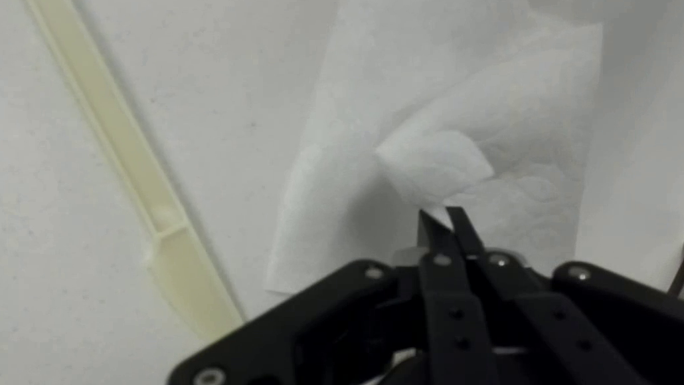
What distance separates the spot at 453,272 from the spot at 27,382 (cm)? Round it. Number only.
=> 13
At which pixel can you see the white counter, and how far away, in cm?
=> 242,48, 15 cm
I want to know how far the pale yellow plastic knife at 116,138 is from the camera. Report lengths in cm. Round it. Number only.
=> 14
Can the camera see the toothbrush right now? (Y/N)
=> N
